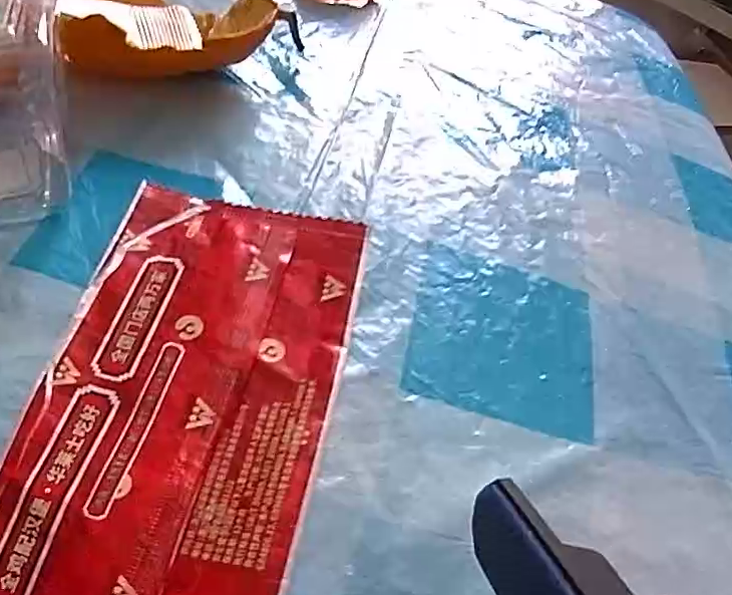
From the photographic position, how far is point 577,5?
365mm

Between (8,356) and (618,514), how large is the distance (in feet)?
0.506

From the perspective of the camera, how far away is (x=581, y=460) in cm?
14.6

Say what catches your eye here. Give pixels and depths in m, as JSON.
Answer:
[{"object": "red wrapper", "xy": [186, 452], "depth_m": 0.124}]

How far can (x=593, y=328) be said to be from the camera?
0.177 meters

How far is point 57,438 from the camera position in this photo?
0.388 feet

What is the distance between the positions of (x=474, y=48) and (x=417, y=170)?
0.114 meters

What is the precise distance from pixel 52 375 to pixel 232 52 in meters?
0.133

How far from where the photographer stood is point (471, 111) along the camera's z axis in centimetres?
24.3

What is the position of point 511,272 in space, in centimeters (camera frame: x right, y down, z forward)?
(4.5, -0.8, 18.5)

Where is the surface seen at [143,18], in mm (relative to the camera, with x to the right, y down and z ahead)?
(-82, -112, 215)

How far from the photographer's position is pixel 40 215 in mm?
161

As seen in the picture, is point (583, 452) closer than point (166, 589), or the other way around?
point (166, 589)

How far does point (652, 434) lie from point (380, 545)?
85 millimetres

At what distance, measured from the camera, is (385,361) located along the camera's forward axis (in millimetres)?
153

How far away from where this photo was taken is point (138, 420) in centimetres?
12.6

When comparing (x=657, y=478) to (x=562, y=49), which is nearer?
(x=657, y=478)

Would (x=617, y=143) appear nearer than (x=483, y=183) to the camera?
No
